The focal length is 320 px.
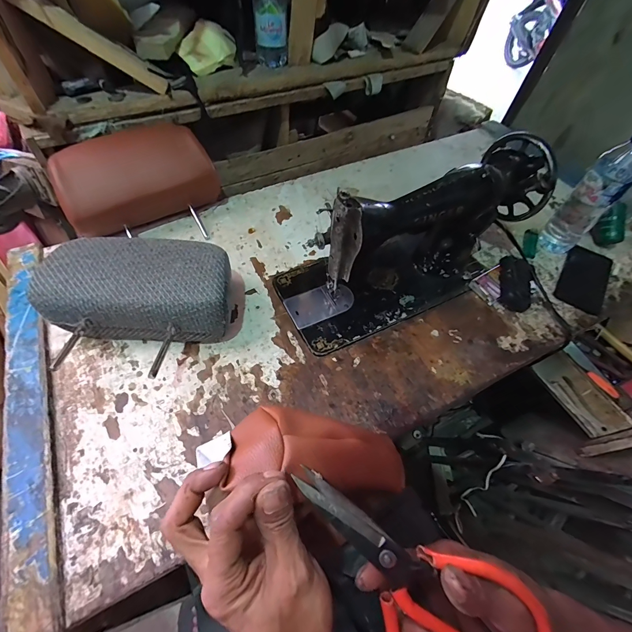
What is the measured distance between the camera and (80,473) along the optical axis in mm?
387

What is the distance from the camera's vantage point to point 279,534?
20.5cm

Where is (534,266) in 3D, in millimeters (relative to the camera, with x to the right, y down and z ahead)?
(420, -95, 621)

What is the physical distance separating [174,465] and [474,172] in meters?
0.566

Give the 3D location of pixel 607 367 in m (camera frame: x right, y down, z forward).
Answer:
(0.579, 0.102, 0.643)

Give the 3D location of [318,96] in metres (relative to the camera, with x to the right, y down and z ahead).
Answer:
(0.004, -0.488, 0.717)

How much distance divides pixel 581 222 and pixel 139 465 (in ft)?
2.759

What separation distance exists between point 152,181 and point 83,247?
7.68 inches

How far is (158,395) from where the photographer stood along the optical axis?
0.447 m

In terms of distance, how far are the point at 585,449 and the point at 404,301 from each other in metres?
0.431

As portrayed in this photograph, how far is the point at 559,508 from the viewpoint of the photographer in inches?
30.34

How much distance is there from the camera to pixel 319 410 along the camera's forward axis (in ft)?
1.467

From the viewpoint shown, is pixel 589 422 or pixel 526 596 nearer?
pixel 526 596

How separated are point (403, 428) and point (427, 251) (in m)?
0.319

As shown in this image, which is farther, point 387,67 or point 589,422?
point 387,67

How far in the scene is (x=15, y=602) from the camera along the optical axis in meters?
0.312

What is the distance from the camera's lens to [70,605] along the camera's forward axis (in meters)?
0.317

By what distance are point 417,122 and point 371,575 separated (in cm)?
104.8

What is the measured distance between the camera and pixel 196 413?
0.437 m

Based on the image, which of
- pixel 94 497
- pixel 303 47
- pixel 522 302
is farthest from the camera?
pixel 303 47

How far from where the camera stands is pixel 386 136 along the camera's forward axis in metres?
0.902

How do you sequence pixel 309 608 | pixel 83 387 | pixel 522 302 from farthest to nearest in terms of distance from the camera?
pixel 522 302 > pixel 83 387 > pixel 309 608

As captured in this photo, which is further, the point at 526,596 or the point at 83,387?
the point at 83,387
